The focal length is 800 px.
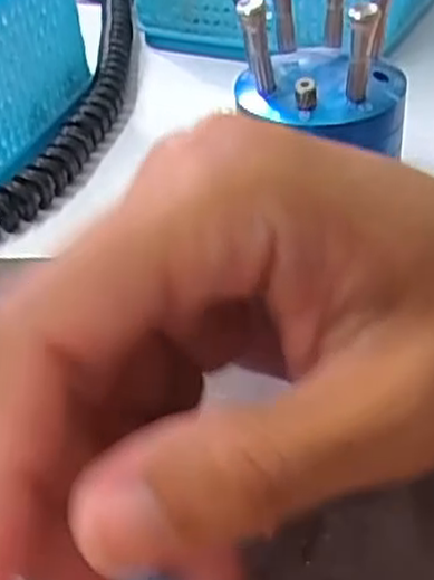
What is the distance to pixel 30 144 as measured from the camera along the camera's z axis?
1.110ft

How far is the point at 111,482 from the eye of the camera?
0.120m

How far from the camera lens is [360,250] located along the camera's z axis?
134 mm

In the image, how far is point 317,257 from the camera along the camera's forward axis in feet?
0.437

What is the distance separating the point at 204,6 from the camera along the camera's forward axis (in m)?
0.400

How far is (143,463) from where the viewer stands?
121mm

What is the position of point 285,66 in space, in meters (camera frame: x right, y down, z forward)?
(0.024, -0.074, 0.294)

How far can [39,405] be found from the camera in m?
0.120

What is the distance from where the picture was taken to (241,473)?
0.388ft

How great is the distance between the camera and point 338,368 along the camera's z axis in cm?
13.3
